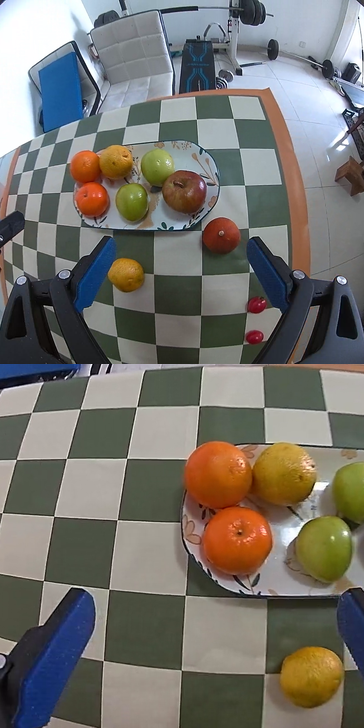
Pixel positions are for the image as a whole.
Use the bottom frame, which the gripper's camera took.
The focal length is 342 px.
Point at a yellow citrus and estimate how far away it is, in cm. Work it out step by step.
Location: (285, 474)
Opposite edges: (252, 472), (317, 477)
Size in the image = √((317 − 252)² + (477 − 472)²) = 65 px
Actual size ≈ 6.0 cm
Depth = focal length × actual size ÷ size in the image = 342 × 6.0 ÷ 65 = 31.6 cm
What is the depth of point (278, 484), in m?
0.298
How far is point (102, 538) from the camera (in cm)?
34.3
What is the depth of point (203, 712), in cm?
27.3
